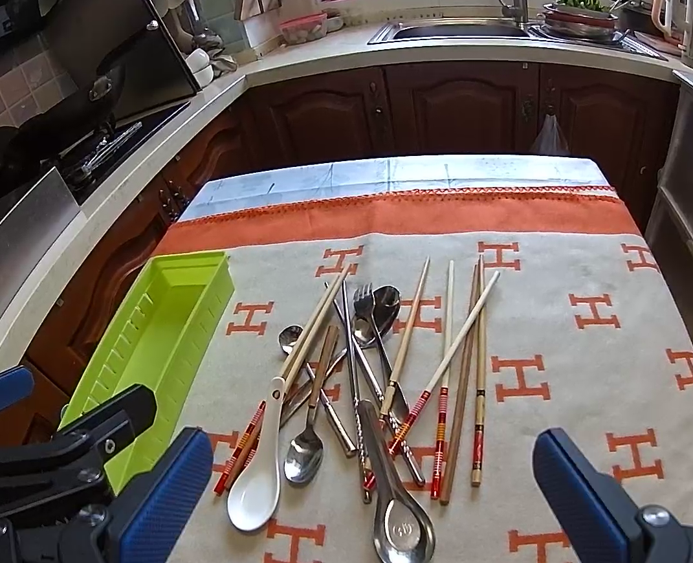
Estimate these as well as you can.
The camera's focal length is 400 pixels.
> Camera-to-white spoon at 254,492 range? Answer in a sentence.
Its depth is about 10.5 in.
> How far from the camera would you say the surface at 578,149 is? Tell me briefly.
33.0 in or so.
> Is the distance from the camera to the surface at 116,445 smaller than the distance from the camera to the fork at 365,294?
yes
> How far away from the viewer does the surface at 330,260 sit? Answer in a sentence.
It's about 17.6 in away.
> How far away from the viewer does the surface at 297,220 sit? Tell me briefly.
Roughly 20.4 in from the viewpoint.
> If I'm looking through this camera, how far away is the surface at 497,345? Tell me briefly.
Maybe 12.8 in.
